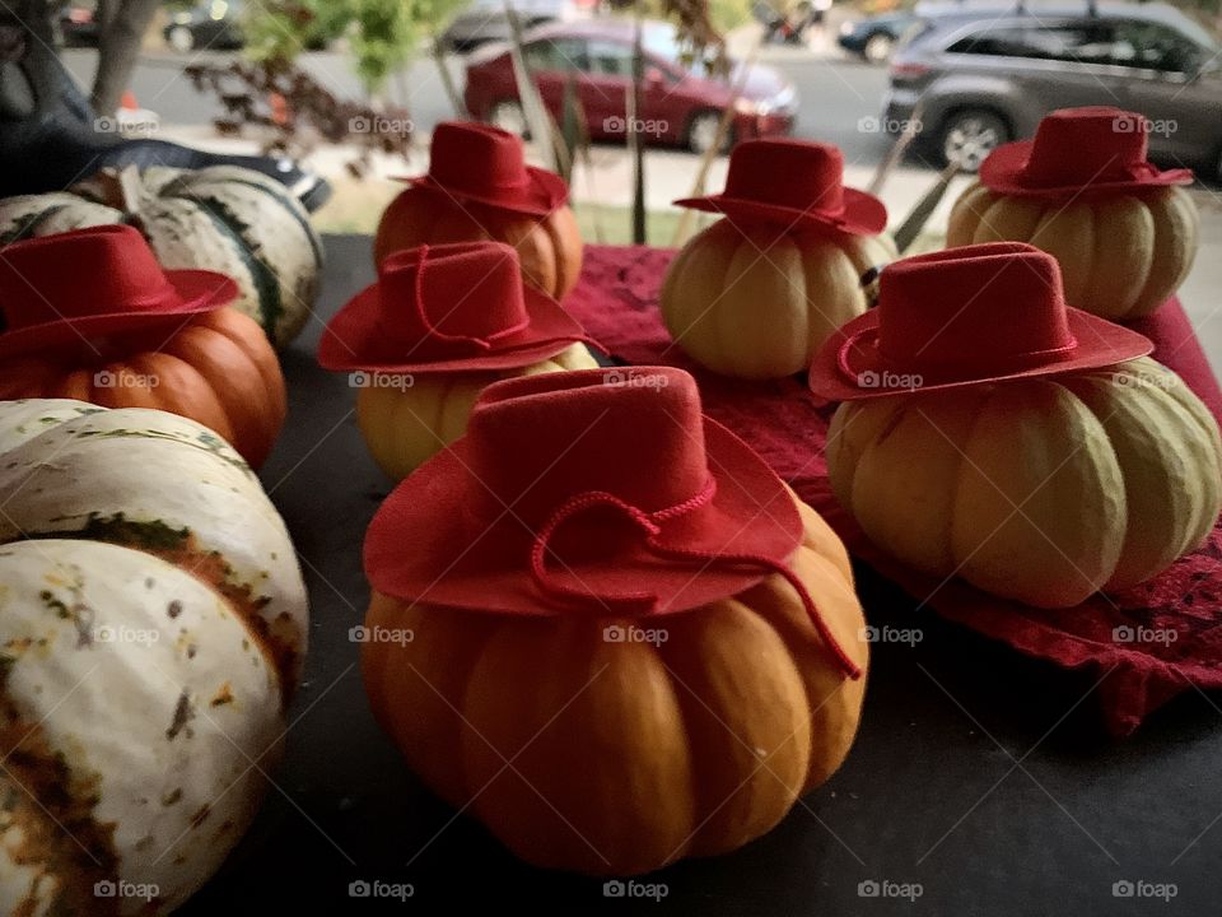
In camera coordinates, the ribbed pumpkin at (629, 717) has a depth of 25 centimetres.
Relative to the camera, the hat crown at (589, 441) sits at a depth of 25 centimetres.
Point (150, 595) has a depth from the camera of 25 centimetres.
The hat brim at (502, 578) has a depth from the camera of 25 centimetres.
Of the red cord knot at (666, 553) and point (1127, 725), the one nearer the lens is the red cord knot at (666, 553).
